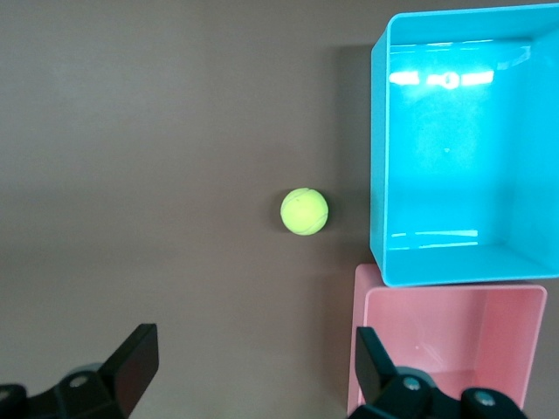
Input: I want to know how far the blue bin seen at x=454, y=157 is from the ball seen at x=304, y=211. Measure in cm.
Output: ~24.4cm.
